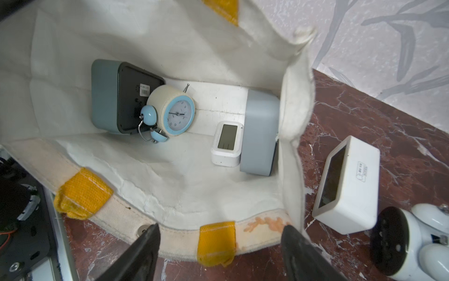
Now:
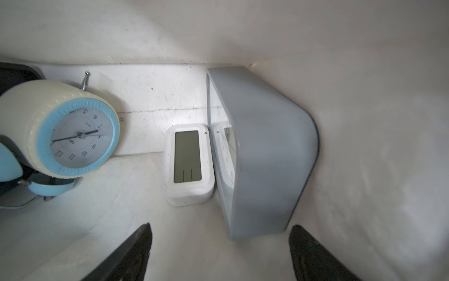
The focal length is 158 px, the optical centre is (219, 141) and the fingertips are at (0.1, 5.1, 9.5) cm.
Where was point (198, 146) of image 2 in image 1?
[235, 133]
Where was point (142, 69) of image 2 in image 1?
[214, 85]
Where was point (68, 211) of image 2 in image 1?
[162, 150]
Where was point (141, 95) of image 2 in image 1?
[209, 101]
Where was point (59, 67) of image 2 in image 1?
[174, 80]
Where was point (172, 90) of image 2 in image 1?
[227, 100]
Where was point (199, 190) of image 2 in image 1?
[231, 154]
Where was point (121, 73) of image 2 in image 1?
[202, 86]
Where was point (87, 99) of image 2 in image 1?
[185, 96]
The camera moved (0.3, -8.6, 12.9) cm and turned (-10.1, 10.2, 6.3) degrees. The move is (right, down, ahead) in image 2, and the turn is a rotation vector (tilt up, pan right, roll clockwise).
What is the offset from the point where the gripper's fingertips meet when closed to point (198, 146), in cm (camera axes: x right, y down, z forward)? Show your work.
Same point in image 1: (235, 133)
Lens distortion: small
With the camera's turn undone = (235, 133) rotated by (10.1, -10.2, -6.3) degrees = (204, 104)
Parallax in y = 104 - 146 = -42 px
Pixels from centre = 104 - 141 = -37 px
Depth = (focal length · move down - pixels from centre · move ahead) / parallax = (158 · (-8.6) - (-37) · 12.9) / (-42) = (-1358.8 - (-477.3)) / (-42) = -881.5 / (-42) = 21.0 cm
Right of the camera = (x - centre x) · depth / focal length = (198 - 219) · 21.0 / 158 = -2.8 cm
Down from the camera = (y - centre y) · depth / focal length = (146 - 141) · 21.0 / 158 = 0.7 cm
From the fingertips = (right, down, depth) - fingertips = (-2.8, 0.7, 21.0) - (0.1, 5.1, 9.5) = (-2.9, -4.4, 11.5) cm
Between the fingers? no
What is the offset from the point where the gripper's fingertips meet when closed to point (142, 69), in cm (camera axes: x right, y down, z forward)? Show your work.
Same point in image 1: (214, 85)
Lens distortion: small
With the camera's turn undone = (214, 85) rotated by (10.1, -10.2, -6.3) degrees = (175, 52)
Parallax in x = 175 - 142 = 33 px
Pixels from centre = 175 - 219 = -44 px
Depth = (focal length · move right - pixels from centre · move ahead) / parallax = (158 · 0.3 - (-44) · 12.9) / 33 = (47.4 - (-567.6)) / 33 = 615 / 33 = 18.6 cm
Right of the camera ≈ -9.0 cm
Down from the camera ≈ -7.9 cm
From the fingertips = (right, down, depth) - fingertips = (-9.0, -7.9, 18.6) - (0.1, 5.1, 9.5) = (-9.1, -13.0, 9.1) cm
Between the fingers? no
